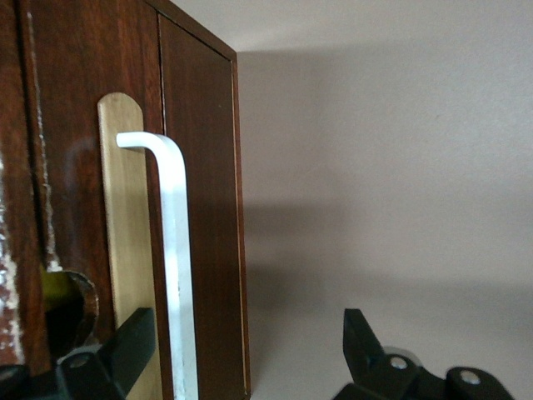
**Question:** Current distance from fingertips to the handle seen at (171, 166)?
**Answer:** 8.9 cm.

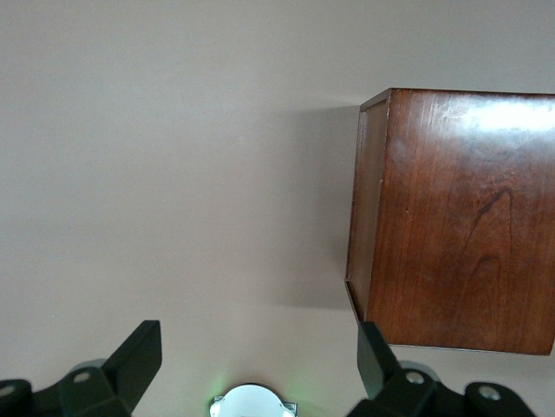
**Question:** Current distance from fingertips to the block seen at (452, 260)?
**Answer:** 36.3 cm.

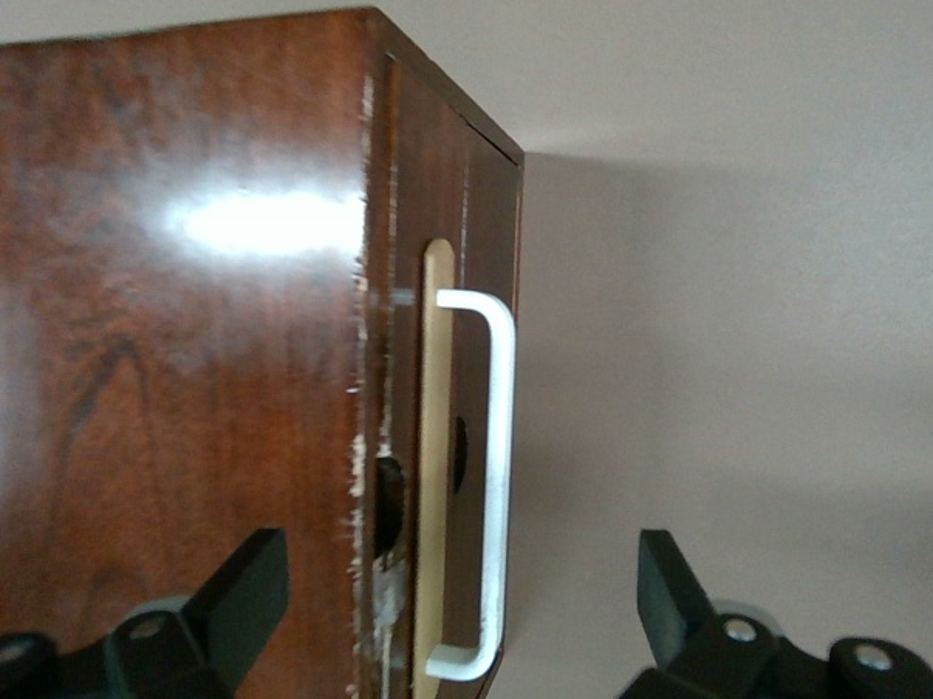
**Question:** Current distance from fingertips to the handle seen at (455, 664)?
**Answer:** 11.2 cm.

